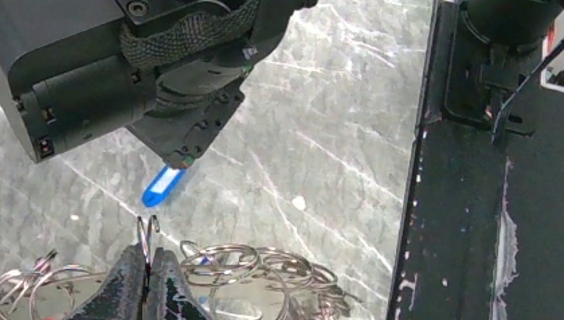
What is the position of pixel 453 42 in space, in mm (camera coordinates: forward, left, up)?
(502, -134, 94)

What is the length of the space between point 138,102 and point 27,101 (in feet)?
0.144

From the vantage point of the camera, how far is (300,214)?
422mm

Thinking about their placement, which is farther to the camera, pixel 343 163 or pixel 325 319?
pixel 343 163

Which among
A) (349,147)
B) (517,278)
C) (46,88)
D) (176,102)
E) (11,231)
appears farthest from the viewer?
(349,147)

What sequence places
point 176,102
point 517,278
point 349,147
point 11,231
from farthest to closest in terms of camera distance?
1. point 349,147
2. point 517,278
3. point 11,231
4. point 176,102

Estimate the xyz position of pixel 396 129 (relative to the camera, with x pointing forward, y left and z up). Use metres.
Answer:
(0.467, -0.085, 0.022)

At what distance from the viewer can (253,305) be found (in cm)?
38.5

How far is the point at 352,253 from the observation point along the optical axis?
0.415 meters

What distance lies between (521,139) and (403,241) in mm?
127

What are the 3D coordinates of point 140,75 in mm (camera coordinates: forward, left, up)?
(212, 53, 31)

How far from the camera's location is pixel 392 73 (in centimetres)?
49.2

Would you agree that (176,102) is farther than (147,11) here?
Yes

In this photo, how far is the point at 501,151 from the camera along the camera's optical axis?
46.7 centimetres

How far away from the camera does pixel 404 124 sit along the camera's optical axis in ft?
1.545

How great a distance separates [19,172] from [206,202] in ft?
0.458

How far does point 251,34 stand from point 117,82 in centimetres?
5.4

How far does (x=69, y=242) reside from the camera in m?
0.384

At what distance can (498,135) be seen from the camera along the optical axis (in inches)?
18.54

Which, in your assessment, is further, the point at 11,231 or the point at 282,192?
the point at 282,192

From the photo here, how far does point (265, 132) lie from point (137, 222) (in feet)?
0.393

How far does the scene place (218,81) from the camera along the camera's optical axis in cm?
25.0

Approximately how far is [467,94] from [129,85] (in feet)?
1.088
